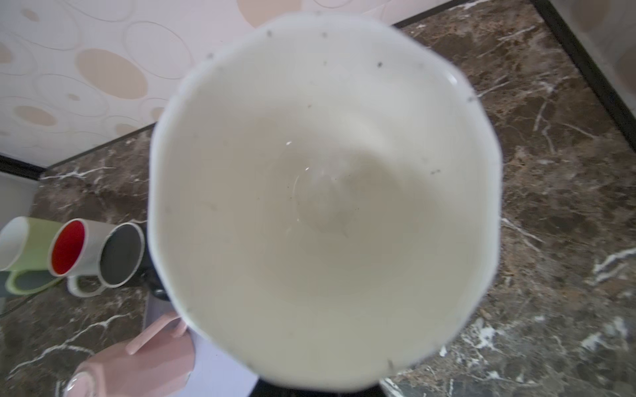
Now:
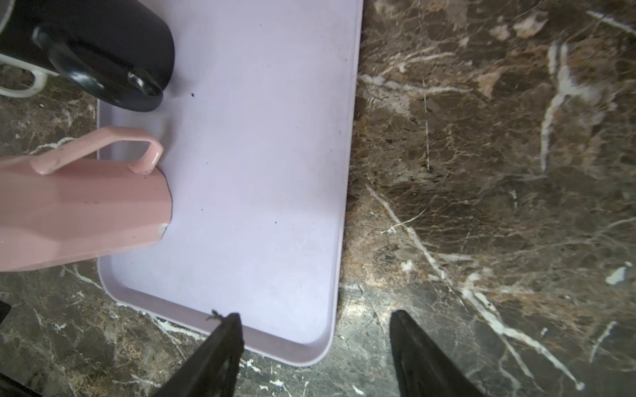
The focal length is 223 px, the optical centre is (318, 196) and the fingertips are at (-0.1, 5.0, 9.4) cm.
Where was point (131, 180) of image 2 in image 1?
[172, 344]
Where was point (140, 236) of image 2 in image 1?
[174, 385]
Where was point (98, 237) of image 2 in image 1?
[154, 391]
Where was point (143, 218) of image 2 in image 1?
[177, 371]
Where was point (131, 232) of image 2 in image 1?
[170, 383]
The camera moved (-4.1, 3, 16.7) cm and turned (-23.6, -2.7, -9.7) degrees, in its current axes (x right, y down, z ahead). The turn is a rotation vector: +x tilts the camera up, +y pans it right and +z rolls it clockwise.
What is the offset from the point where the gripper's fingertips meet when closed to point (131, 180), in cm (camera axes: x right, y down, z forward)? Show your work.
Match in image 1: (172, 344)
Lens distortion: small
Corrected for the turn = (172, 344) rotated by (23.6, 2.7, 9.7) degrees = (193, 213)
Disparity in x = 193 - 131 = 62 px
Pixels from centre = 193 - 318 = -125 px
Depth = (focal length * move right - pixels from centre * move ahead) / disparity = (223 * (-4.1) - (-125) * 16.7) / 62 = (-914.3 - (-2087.5)) / 62 = 1173.2 / 62 = 18.9 cm
Right of the camera = (x - centre x) * depth / focal length = (131 - 318) * 18.9 / 223 = -15.8 cm
Down from the camera = (y - centre y) * depth / focal length = (180 - 196) * 18.9 / 223 = -1.4 cm
From the fingertips = (right, down, depth) - fingertips = (-15.8, -1.4, 18.9) - (-0.1, 5.0, 9.4) = (-15.7, -6.4, 9.5) cm
Between the fingers? no
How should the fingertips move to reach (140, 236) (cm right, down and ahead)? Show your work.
Match in image 1: (174, 385)
Lens distortion: small
Corrected for the turn = (174, 385) rotated by (23.6, 2.7, 9.7) degrees = (197, 242)
Disparity in x = 197 - 140 = 57 px
Pixels from centre = 197 - 318 = -121 px
Depth = (focal length * move right - pixels from centre * move ahead) / disparity = (223 * (-4.1) - (-121) * 16.7) / 57 = (-914.3 - (-2020.7)) / 57 = 1106.4 / 57 = 19.4 cm
Right of the camera ~ -15.5 cm
Down from the camera ~ 3.3 cm
From the fingertips = (right, down, depth) - fingertips = (-15.5, 3.3, 19.4) - (-0.1, 5.0, 9.4) = (-15.4, -1.7, 10.0) cm
Between the fingers? no
